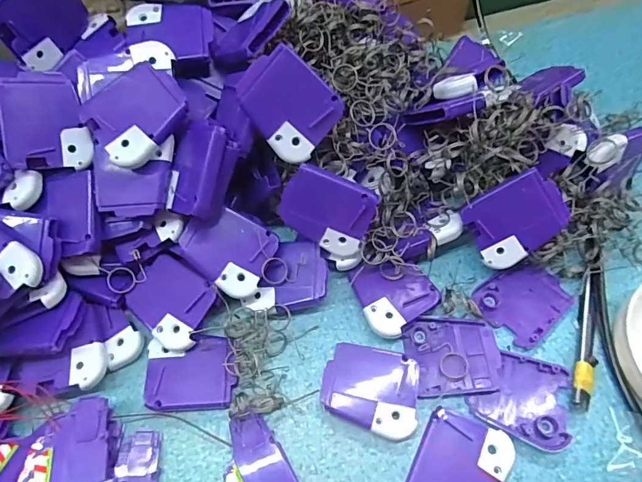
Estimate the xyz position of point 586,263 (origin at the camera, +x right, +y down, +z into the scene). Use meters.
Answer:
(0.188, 0.016, 0.320)

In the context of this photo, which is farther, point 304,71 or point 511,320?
point 511,320

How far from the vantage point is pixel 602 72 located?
0.413 meters

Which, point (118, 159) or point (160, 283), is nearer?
point (118, 159)

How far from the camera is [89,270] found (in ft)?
1.035

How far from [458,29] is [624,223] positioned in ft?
0.788

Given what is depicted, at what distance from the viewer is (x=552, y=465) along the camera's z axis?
0.275 m

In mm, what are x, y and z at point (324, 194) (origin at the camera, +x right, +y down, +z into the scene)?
(2, -31, 297)

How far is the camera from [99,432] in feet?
0.891

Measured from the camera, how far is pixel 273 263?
319 mm

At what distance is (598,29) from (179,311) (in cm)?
46.4

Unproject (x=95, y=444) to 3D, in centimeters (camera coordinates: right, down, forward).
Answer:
(-13.6, 12.2, 26.8)

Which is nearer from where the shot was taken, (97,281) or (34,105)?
(34,105)

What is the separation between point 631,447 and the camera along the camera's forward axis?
0.273 metres

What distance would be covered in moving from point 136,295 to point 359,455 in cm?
18.6

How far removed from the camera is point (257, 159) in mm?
313

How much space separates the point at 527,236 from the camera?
1.003 ft

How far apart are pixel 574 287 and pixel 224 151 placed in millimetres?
259

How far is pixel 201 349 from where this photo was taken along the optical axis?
31.2cm

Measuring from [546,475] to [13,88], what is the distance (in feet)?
1.336

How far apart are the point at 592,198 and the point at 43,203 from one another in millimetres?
376
